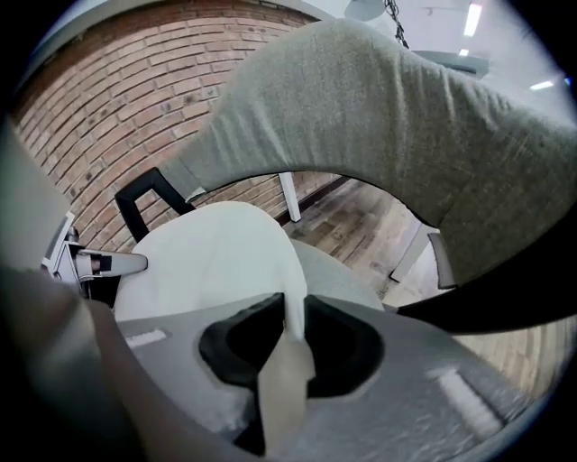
Which of these is closer to the viewer: the spot at [369, 212] or the spot at [239, 108]?
The spot at [239, 108]
Which of these is closer to the viewer: the spot at [237, 142] or the spot at [320, 202]?
The spot at [237, 142]
Which of these is closer to the viewer: the spot at [368, 143] or the spot at [292, 115]?
The spot at [368, 143]
What depth does the camera see the spot at [387, 121] at, in centimetres?
9.9 centimeters
Distance between the spot at [239, 108] and the spot at [387, 121] please
Give it in centimetres.
25.3 centimeters
Please estimate how far the spot at [369, 212] lies from the spot at [320, 202]. Give it in centimetres.
38.0 centimeters
